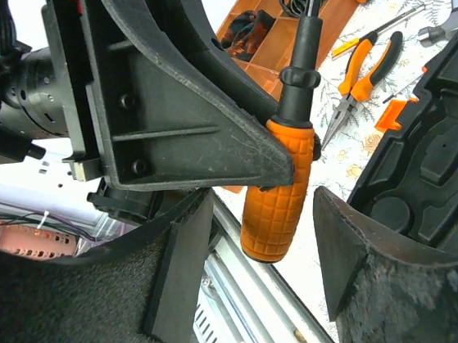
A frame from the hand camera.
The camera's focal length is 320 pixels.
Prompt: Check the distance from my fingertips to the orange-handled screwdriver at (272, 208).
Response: 0.019 m in a straight line.

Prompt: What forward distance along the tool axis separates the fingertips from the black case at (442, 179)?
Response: 0.075 m more.

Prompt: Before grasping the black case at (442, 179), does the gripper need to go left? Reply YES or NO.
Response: NO

